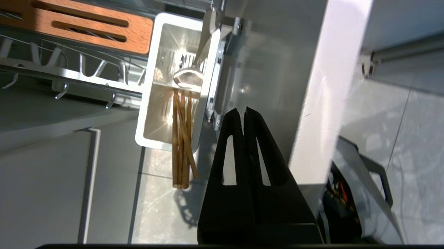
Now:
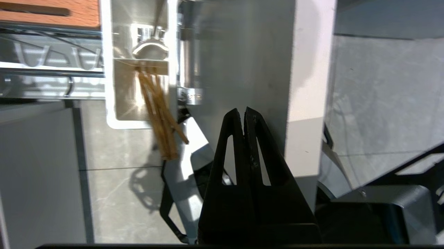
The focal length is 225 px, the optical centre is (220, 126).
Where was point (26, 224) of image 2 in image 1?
[99, 215]
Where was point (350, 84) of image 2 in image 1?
[416, 141]
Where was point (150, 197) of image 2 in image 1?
[189, 212]
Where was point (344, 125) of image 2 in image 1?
[401, 183]
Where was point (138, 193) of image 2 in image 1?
[180, 205]
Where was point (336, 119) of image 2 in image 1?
[394, 175]
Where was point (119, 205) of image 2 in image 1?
[161, 213]
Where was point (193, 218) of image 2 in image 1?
hidden
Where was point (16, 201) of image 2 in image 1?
[99, 194]
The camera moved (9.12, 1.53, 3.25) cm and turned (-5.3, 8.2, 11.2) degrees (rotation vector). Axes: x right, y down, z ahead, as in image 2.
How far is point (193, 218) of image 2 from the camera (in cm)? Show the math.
In image 1: hidden, so can't triangulate
Depth by eye: about 67.5 cm
